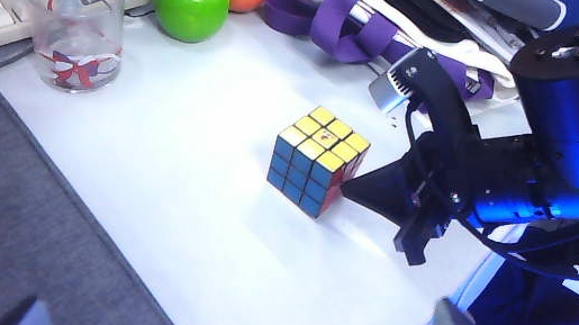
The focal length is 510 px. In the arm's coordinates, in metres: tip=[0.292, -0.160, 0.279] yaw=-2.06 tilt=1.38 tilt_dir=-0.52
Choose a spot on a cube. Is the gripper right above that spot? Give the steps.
Cube: at (317, 160)
Where the gripper would land: below the image
Error right in the image ≈ 0.062 m
Error up in the image ≈ 0.226 m
Image right, in the arm's axes = (cos(yaw), sin(yaw)) = (cos(-2.06), sin(-2.06)) = (-0.470, -0.883)
Image up, in the arm's axes = (-sin(yaw), cos(yaw)) = (0.883, -0.470)
Move = error right × image right + error up × image up = 0.062 × (-0.470, -0.883) + 0.226 × (0.883, -0.470) = (0.170, -0.161) m
New position = tip + move = (0.292, -0.160) + (0.170, -0.161) = (0.462, -0.321) m
Length of the move = √(0.170² + (-0.161)²) = 0.234 m
Lined up (within 0.02 m)? 0.234 ≥ 0.02, so no
